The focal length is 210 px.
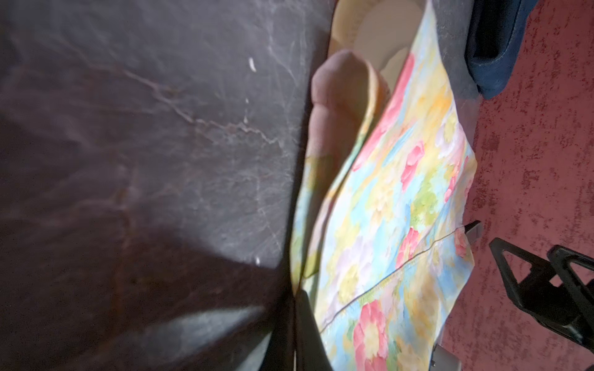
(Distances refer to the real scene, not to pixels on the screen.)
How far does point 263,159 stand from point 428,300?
0.238 meters

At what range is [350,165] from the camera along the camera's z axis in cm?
9.2

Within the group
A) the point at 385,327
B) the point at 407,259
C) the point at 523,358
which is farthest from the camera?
the point at 523,358

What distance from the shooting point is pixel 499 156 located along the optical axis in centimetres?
50.7

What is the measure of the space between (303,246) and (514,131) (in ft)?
2.163

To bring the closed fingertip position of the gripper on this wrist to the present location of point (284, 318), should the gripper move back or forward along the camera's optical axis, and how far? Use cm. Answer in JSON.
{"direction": "back", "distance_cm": 1.8}

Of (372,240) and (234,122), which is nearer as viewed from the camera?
(234,122)

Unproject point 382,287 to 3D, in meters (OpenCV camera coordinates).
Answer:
(0.066, 0.072, 0.157)

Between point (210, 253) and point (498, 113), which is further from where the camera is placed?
point (498, 113)

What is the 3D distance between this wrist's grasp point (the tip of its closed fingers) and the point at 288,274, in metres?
0.013

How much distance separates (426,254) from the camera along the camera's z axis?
0.741ft

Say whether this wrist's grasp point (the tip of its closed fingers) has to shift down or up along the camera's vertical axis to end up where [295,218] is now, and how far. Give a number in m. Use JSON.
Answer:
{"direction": "up", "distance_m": 0.037}

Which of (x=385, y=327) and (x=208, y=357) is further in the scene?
(x=385, y=327)

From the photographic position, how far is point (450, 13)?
221mm

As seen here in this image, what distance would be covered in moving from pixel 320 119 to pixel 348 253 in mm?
68

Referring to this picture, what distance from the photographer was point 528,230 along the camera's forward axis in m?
0.478

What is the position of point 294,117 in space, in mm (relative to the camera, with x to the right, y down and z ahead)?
(0, -25, 85)

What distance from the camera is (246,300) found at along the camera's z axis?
0.264 ft

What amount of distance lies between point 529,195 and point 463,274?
0.364 m

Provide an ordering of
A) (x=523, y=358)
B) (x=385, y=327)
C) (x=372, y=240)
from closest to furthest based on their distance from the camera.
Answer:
1. (x=372, y=240)
2. (x=385, y=327)
3. (x=523, y=358)

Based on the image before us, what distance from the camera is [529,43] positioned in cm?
46.7

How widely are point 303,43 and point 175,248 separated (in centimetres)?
8.2

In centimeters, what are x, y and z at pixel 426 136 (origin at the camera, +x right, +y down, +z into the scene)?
(8.9, -3.0, 14.1)

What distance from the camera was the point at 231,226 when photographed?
0.235ft

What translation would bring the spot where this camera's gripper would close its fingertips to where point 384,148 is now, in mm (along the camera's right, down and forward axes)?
(46, -68, 12)

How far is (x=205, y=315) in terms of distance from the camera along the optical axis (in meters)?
0.069

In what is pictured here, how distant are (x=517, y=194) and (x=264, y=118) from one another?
0.675m
